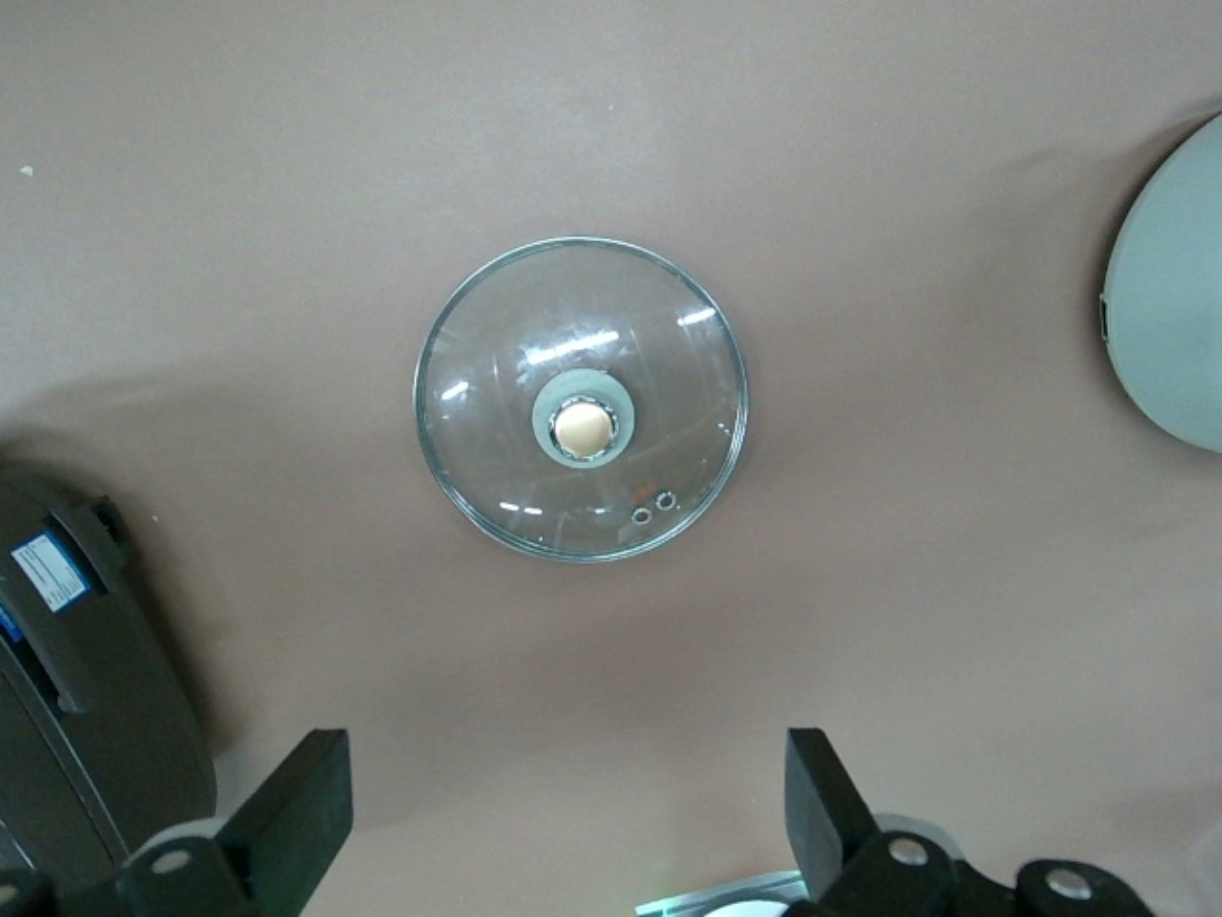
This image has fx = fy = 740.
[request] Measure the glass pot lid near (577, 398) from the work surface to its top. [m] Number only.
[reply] 0.063
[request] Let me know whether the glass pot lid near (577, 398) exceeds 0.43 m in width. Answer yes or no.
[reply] no
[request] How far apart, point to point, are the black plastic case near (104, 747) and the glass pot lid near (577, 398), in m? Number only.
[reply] 0.370
